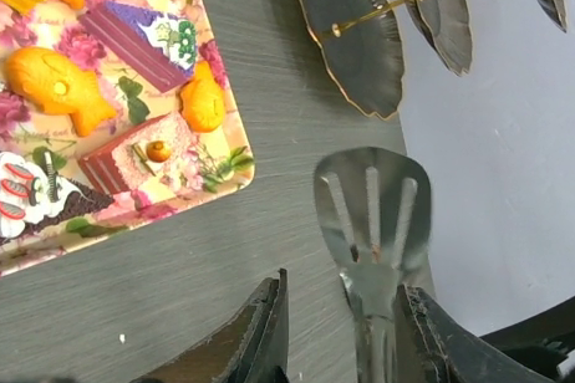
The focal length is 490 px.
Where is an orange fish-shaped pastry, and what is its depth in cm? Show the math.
Location: (42, 76)
Opposite edges: (44, 113), (75, 66)
Size in pixels = √((75 − 44)² + (113 − 66)²) = 56 px
Real size ≈ 3.3 cm
Distance from the camera = focal length × real size / size in pixels = 490 × 3.3 / 56 = 28.9 cm
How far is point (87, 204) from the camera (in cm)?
26.8
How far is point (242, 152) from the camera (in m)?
0.413
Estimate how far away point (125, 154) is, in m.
0.288
